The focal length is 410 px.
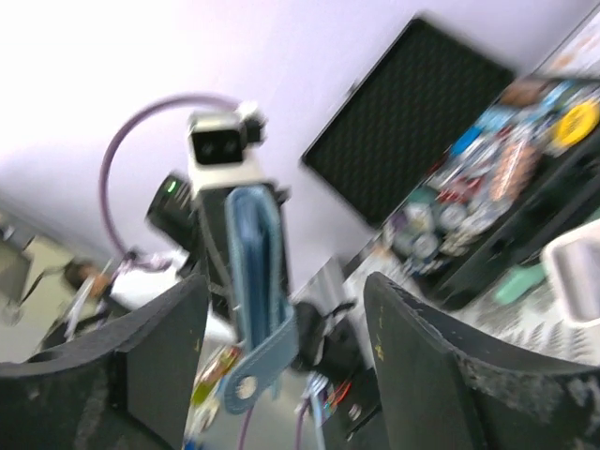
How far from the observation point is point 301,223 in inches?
33.72

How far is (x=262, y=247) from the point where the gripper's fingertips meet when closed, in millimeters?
54

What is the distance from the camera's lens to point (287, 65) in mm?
731

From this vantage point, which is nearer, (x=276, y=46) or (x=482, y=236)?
(x=482, y=236)

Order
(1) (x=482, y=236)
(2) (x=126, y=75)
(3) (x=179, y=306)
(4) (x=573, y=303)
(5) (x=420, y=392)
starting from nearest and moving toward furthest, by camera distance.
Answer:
(5) (x=420, y=392), (3) (x=179, y=306), (4) (x=573, y=303), (1) (x=482, y=236), (2) (x=126, y=75)

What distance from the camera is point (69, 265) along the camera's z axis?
2.689 ft

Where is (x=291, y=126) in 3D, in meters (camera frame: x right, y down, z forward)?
(-0.018, -0.188, 0.773)

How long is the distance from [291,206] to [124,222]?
344mm

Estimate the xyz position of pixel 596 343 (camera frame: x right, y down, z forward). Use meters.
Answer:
(0.266, 0.106, 0.367)

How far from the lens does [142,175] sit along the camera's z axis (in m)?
0.783

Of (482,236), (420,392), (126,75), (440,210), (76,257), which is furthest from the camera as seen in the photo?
(76,257)

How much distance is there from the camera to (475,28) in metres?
0.737

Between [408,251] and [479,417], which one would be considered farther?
[408,251]

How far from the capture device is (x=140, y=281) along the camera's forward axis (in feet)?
1.805

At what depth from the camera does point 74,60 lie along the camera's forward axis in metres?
0.690

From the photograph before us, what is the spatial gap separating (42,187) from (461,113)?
2.548 ft

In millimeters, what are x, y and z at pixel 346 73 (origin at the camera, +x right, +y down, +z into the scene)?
(84, -276, 745)

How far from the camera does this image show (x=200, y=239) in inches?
12.75

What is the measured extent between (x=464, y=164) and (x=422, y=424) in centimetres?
53.7

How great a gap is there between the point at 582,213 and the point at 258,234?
0.349m

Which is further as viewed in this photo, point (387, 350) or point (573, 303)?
point (573, 303)

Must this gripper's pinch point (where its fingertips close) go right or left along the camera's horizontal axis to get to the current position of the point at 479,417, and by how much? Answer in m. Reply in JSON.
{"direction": "right", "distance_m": 0.032}

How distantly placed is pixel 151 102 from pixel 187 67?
0.306 ft

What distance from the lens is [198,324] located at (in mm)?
130

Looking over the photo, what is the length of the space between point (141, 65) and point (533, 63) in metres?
0.722

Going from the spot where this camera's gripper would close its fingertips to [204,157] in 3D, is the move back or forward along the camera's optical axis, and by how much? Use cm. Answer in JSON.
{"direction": "forward", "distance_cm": 17.4}

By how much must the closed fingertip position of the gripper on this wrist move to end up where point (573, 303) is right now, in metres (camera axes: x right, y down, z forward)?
(0.237, 0.046, 0.198)
